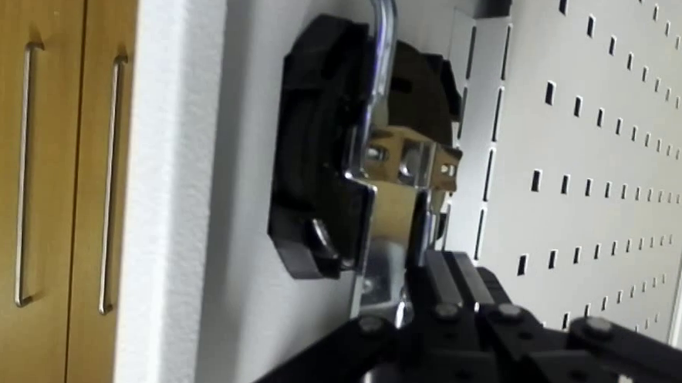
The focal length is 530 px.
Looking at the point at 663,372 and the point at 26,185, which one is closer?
the point at 663,372

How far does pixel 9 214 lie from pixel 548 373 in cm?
160.6

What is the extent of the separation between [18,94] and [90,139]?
23.1 centimetres

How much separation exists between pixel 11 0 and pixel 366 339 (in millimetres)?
1603

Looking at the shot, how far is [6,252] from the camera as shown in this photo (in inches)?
55.72

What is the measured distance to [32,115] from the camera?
1389mm

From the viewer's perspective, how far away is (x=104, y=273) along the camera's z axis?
1.377m

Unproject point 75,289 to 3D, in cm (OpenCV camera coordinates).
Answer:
(-70.3, 26.1, 139.0)

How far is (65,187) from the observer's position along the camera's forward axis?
1382 mm

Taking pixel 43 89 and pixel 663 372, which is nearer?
pixel 663 372

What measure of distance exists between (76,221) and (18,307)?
0.987ft

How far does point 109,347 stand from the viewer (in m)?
1.386

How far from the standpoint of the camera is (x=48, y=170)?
4.552 feet

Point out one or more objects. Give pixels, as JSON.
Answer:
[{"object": "open cabinet door", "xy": [597, 146]}, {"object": "black lock housing", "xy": [319, 152]}]

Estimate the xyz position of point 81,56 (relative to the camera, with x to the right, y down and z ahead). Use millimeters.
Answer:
(-660, -342, 1366)

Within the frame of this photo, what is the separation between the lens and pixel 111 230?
1.372 meters

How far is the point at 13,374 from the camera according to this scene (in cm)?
143.0
